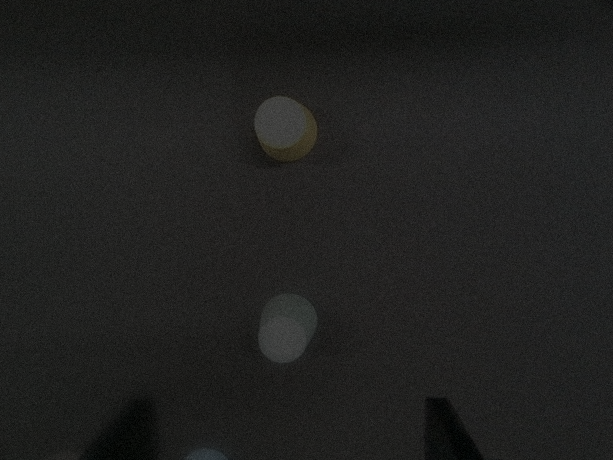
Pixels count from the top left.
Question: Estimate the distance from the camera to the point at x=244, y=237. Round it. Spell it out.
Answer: Sixty centimetres.

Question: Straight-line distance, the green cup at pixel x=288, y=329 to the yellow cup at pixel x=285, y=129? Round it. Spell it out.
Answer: Twenty-two centimetres.

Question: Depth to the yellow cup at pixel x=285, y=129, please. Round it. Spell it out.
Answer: Fifty centimetres.

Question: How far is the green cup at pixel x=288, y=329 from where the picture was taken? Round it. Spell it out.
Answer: Fifty-one centimetres.

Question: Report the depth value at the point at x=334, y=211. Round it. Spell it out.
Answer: Fifty-nine centimetres.

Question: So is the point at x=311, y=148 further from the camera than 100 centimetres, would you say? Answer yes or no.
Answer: No.

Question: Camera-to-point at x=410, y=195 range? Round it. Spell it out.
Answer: Fifty-nine centimetres.

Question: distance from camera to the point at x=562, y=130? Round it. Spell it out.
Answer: Fifty-seven centimetres.

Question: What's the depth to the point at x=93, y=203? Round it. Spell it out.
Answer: Sixty-one centimetres.

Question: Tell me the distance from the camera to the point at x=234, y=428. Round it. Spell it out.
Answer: Sixty-three centimetres.

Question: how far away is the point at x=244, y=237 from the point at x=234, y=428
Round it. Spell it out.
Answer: Twenty-seven centimetres.

